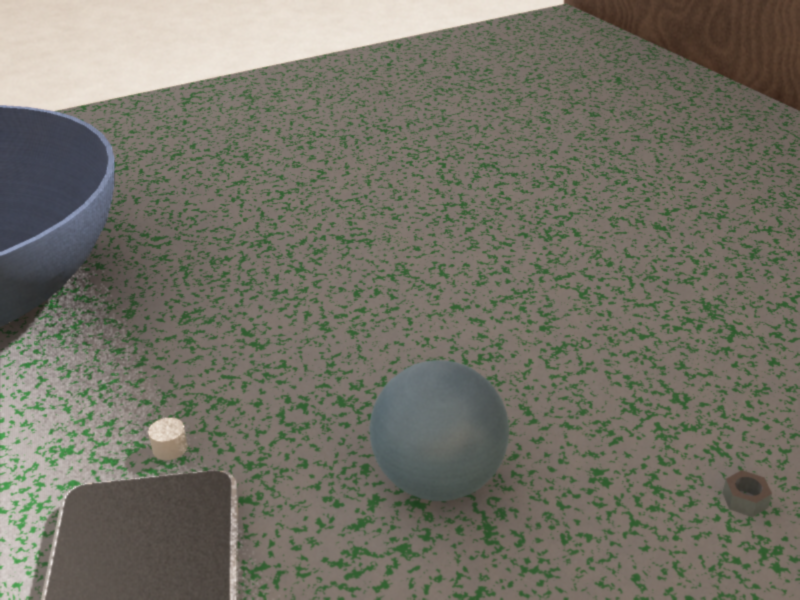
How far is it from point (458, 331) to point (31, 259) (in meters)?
0.209

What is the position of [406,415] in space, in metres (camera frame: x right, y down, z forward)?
(0.002, 0.044, 0.379)

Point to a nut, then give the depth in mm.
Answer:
(749, 486), 408 mm

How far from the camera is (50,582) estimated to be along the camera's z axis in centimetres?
36.8

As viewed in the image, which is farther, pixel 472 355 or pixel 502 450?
pixel 472 355

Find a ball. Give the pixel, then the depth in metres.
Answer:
[439, 430], 0.374 metres

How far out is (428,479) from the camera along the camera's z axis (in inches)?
14.95

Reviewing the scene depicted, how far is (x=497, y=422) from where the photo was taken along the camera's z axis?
0.386 meters

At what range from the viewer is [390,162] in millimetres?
661

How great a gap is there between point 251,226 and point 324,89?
210mm

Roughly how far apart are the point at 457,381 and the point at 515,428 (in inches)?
2.81

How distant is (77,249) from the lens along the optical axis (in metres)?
0.485

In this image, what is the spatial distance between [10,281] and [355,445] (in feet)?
0.579

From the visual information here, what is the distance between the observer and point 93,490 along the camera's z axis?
0.406m

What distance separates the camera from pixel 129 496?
1.321 ft

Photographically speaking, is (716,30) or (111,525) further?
(716,30)

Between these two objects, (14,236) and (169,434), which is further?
(14,236)

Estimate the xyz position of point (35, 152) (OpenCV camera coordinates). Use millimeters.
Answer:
(-215, -87, 582)

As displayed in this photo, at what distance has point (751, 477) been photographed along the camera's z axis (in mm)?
405
